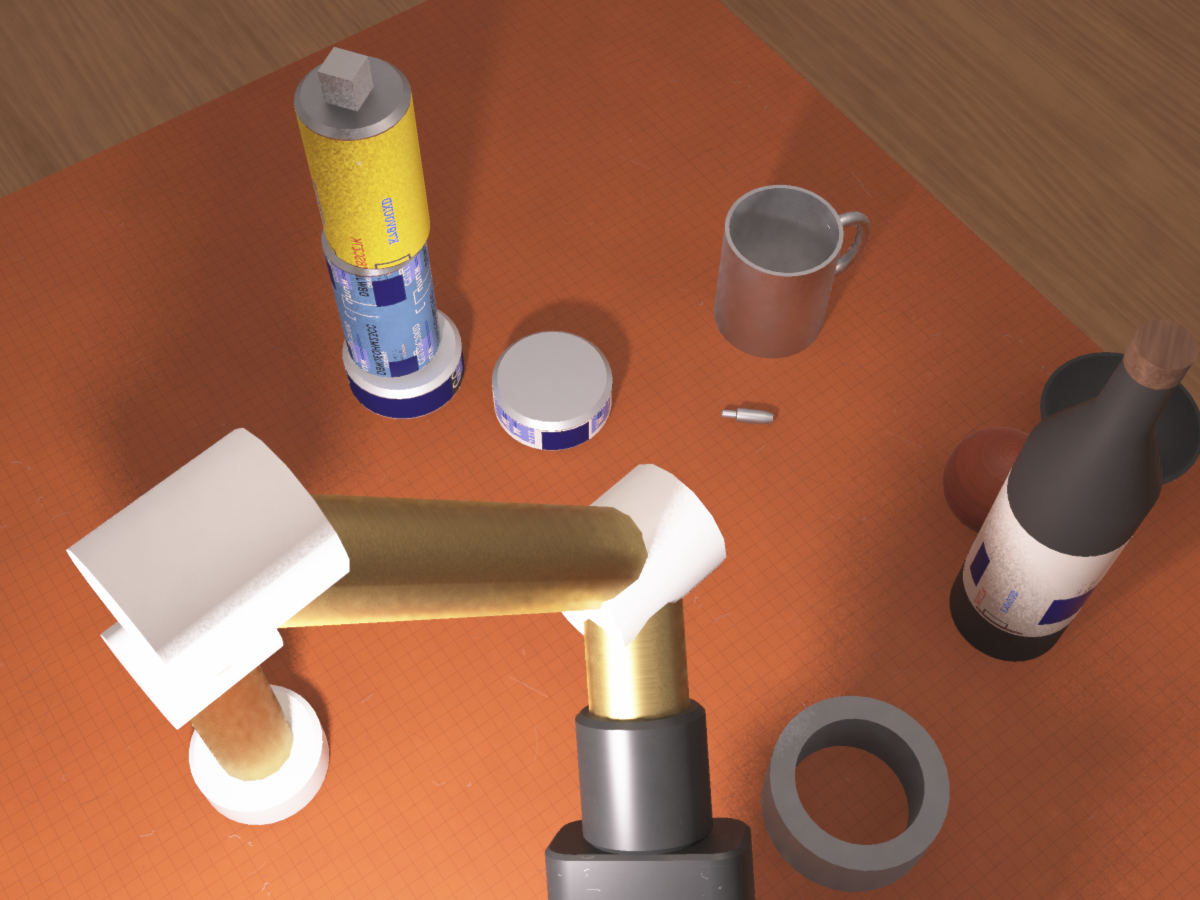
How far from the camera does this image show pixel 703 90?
1.182 meters

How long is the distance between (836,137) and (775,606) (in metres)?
0.431

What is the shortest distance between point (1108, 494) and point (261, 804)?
1.677 feet

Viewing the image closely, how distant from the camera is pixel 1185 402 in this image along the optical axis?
0.994 m

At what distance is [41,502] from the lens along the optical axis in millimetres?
970

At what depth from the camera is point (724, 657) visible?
91.5 cm

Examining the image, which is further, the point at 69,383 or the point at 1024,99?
the point at 1024,99

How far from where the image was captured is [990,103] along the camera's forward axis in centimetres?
223.3

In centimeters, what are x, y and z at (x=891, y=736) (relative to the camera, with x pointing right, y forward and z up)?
(17.6, 84.6, -17.3)

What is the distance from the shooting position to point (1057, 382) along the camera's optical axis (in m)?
1.005

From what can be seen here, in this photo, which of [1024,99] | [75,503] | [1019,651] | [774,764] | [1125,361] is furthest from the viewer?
[1024,99]

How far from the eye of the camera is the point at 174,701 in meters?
0.682

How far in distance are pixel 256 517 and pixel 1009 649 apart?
1.974ft

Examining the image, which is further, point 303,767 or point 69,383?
point 69,383

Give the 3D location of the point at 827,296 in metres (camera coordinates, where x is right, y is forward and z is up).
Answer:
(0.163, 1.009, 0.110)

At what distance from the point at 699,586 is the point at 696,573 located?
0.306 m

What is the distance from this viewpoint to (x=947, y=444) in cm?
100.1

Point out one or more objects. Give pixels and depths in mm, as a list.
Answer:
- plug (749,416): 1001 mm
- can (366,169): 799 mm
